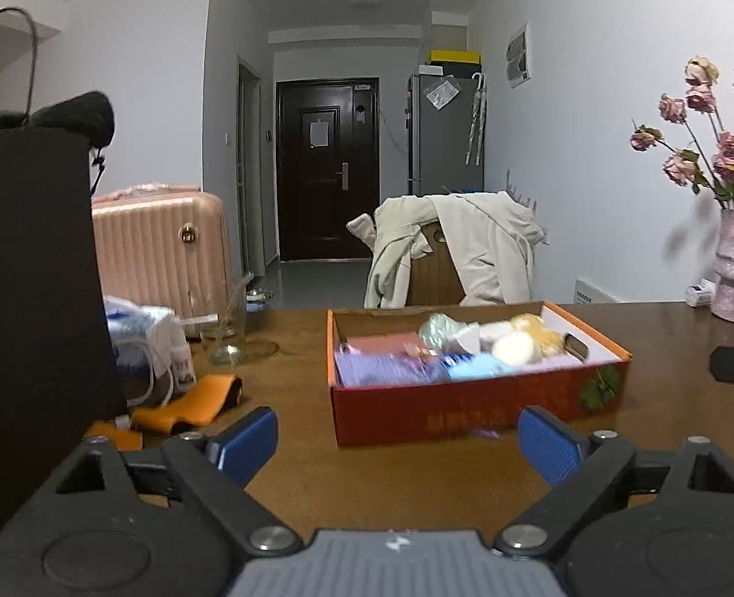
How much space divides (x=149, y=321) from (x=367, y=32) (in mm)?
4528

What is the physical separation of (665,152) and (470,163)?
2.163 metres

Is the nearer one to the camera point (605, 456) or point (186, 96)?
point (605, 456)

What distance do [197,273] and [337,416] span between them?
37.1 centimetres

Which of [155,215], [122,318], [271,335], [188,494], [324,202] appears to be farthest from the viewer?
[324,202]

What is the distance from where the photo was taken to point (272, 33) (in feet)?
13.139

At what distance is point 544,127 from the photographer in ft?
6.292

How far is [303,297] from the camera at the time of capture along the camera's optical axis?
360.9 centimetres

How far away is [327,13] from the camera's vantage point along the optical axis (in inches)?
142.38

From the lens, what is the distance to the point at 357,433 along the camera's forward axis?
0.397m

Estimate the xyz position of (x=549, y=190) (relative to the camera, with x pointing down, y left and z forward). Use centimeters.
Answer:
(-53.2, -88.0, 193.0)

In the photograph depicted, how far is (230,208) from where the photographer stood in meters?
3.321

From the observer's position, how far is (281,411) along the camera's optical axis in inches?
18.58

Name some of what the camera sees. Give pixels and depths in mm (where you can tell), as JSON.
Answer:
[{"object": "clear glass jar", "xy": [226, 334]}, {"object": "white plastic bag", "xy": [142, 334], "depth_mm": 523}, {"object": "beige coat", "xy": [459, 246], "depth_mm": 1295}, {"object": "brown bench", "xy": [298, 383], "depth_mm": 540}, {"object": "orange pouch", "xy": [188, 405], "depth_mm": 467}, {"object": "pink suitcase", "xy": [156, 246], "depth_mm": 611}]

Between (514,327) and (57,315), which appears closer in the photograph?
(57,315)

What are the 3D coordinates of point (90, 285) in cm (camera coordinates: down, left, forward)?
(-1.5, 28.9, 38.2)

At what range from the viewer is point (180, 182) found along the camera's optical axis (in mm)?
2638

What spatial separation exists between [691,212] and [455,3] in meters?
3.101
